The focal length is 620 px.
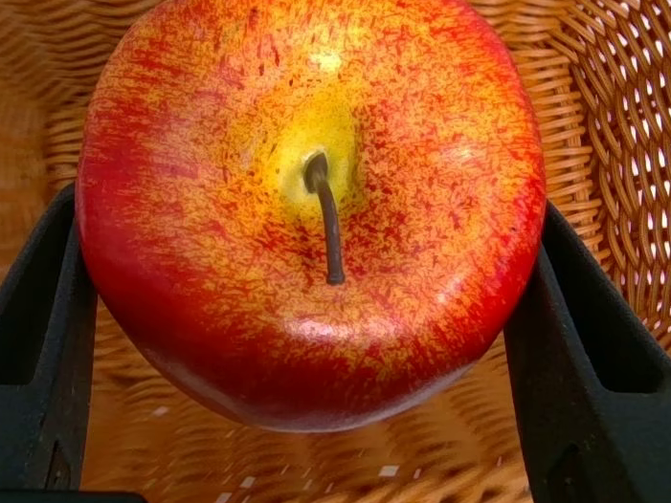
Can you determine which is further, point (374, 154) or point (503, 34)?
point (503, 34)

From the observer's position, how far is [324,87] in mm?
86

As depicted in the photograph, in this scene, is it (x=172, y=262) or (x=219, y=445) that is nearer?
(x=172, y=262)

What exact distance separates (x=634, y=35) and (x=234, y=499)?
0.222 meters

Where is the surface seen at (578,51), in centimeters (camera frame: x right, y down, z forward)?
(9.9, -8.4, 27.2)

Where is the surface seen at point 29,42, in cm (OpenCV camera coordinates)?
(-11.2, -7.7, 21.1)

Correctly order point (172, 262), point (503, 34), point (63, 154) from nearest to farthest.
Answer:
point (172, 262) → point (63, 154) → point (503, 34)

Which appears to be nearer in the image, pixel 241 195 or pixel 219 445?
pixel 241 195

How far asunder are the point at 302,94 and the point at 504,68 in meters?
0.033

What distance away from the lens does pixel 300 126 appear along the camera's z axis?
85mm

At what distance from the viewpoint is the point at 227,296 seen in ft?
0.265

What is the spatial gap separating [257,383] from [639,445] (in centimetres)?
4.5

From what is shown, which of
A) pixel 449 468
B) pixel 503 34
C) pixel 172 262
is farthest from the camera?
pixel 503 34

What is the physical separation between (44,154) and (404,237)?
202 millimetres

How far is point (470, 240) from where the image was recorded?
88 millimetres

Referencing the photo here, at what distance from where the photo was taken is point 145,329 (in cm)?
8.4

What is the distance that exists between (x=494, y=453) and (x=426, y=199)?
12.7cm

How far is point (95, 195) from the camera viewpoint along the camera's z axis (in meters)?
0.083

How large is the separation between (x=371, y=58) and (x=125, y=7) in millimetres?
161

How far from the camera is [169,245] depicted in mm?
80

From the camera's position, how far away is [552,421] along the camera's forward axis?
0.306 feet

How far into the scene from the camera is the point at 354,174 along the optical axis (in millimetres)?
87

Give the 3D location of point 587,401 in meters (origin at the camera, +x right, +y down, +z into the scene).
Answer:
(0.031, 0.019, 0.084)
